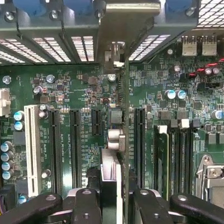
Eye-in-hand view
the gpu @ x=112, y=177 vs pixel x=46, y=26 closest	Pixel x=46, y=26
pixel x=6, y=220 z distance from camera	8.1 centimeters
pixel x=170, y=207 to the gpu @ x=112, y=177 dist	3.4 centimeters
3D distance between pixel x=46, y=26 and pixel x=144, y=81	12.7 centimeters
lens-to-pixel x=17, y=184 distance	20.2 centimeters
